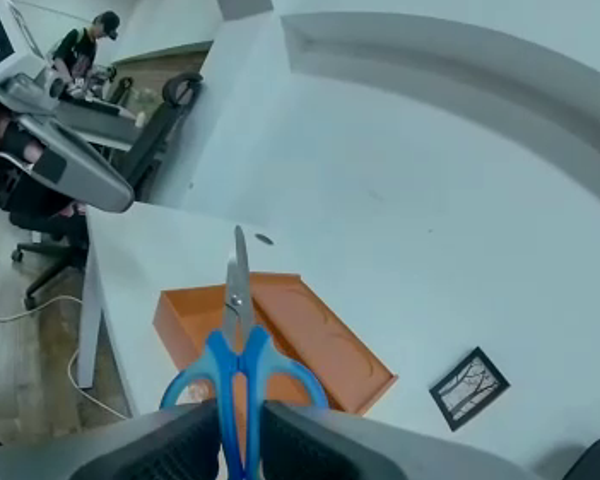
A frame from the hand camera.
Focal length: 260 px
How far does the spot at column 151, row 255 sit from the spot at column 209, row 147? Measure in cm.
87.1
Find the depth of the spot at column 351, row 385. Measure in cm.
37.2
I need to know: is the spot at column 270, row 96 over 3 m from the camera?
nope
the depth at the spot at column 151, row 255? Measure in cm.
50.6
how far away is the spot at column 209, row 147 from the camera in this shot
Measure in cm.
121.1
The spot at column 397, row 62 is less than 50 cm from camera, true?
nope
